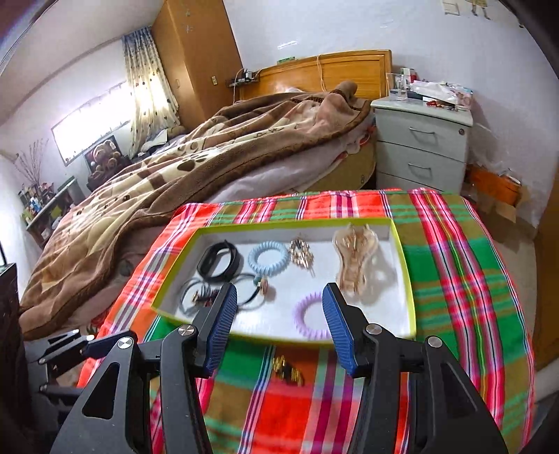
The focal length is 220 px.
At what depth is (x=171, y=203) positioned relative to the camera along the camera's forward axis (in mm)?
514

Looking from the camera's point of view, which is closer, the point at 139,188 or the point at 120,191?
the point at 139,188

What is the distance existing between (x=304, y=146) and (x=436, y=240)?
463mm

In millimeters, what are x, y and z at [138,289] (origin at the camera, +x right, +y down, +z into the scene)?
(-225, 89, 286)

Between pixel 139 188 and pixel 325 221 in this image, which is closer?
pixel 325 221

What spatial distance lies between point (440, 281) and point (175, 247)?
0.39 meters

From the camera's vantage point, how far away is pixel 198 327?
0.08 m

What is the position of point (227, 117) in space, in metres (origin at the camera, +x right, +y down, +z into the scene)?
(-0.334, -0.776, 1.245)

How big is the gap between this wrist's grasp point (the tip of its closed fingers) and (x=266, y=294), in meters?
0.11

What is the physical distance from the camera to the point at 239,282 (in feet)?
0.85

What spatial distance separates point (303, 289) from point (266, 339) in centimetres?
7.9

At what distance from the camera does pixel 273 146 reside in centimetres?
60.0

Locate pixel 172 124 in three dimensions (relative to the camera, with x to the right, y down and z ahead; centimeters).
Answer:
(-124.7, -128.9, 206.9)

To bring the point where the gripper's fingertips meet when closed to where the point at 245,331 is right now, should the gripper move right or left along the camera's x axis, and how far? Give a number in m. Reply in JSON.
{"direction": "left", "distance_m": 0.035}

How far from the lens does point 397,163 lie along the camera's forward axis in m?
0.73

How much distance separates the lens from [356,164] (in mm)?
768

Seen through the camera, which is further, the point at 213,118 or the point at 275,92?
the point at 275,92

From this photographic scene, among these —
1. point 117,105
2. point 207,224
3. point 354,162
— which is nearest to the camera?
point 207,224

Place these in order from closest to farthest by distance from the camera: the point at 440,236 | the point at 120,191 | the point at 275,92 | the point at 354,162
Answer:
the point at 440,236, the point at 354,162, the point at 120,191, the point at 275,92

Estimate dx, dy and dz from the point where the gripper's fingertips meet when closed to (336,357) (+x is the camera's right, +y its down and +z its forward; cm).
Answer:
(5.2, 7.6, 3.9)

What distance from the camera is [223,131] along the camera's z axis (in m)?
1.01

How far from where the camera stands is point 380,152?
2.517 feet

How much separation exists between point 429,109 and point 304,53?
1.11 m

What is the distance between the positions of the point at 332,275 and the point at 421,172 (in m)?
0.72

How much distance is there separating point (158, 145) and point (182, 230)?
2.10 meters

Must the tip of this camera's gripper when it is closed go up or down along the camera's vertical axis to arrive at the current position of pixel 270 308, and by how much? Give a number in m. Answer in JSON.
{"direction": "down", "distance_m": 0.043}

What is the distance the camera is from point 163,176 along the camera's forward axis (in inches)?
30.22
